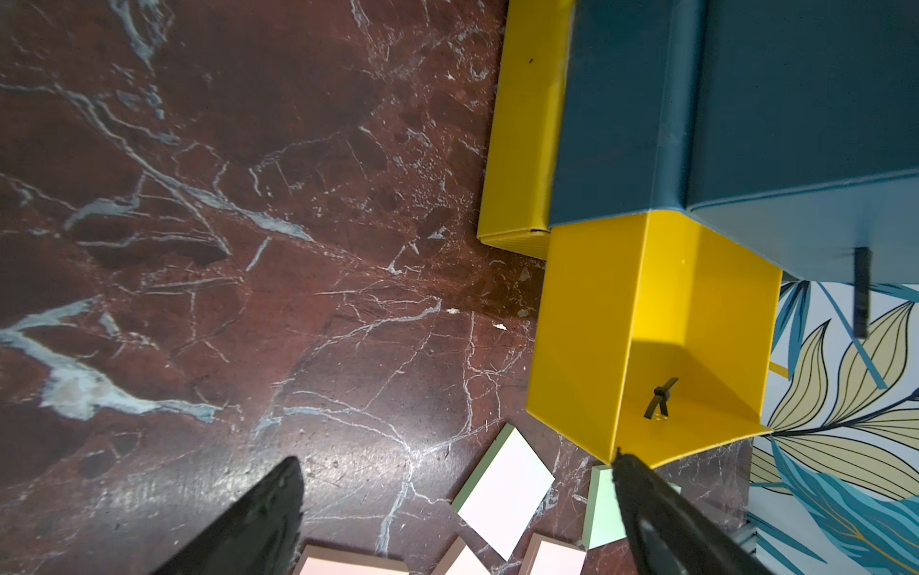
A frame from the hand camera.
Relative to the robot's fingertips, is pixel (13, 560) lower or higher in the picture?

lower

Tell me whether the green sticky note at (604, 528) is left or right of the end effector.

right

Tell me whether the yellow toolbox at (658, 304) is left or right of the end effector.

right

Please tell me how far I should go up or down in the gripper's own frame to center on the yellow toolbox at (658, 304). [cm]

down: 4.5

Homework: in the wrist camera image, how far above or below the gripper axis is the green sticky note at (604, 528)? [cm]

down: 29.3

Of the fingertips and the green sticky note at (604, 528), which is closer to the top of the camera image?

the fingertips

